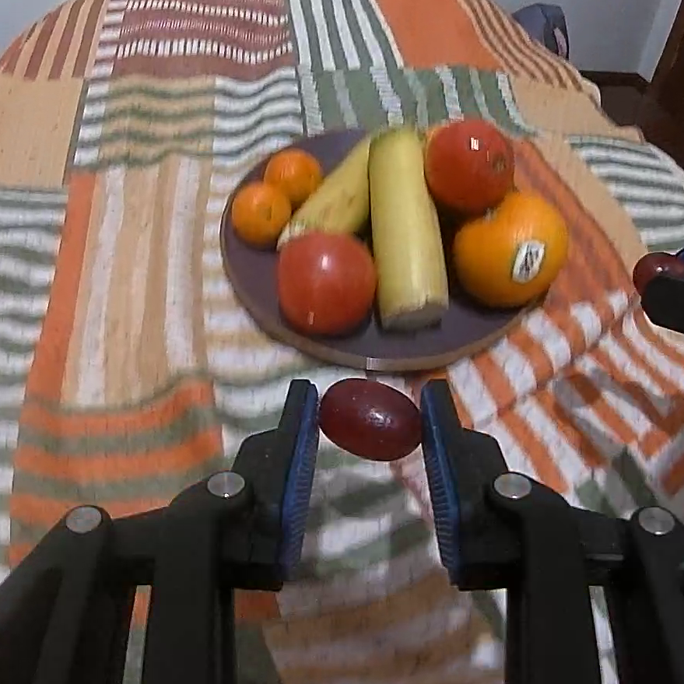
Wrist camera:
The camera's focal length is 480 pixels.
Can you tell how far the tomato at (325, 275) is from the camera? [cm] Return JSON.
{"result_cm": 21.6}
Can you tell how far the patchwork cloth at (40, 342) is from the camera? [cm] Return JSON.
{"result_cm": 22.0}
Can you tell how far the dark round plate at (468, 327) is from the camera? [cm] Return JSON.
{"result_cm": 24.2}
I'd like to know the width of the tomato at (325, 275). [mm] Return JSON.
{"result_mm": 46}
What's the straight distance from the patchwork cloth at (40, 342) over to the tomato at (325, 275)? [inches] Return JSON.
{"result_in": 6.7}
